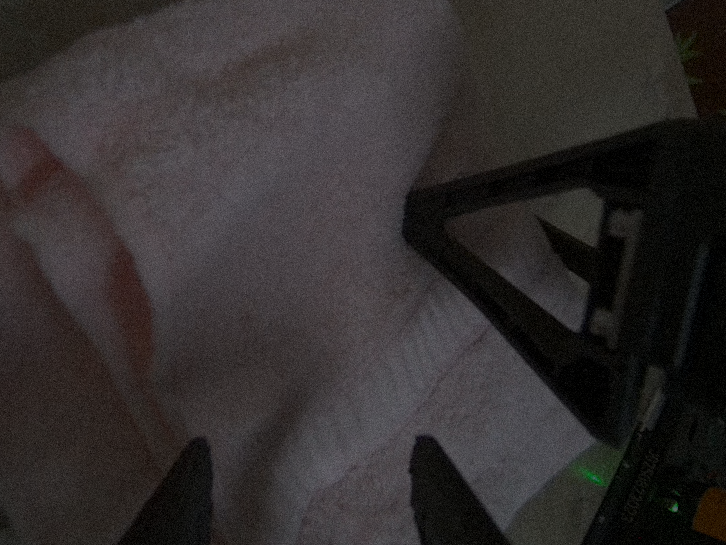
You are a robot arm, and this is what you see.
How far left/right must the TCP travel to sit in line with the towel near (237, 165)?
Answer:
left by 1.9 cm
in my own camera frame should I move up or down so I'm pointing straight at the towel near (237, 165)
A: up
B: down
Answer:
A: up
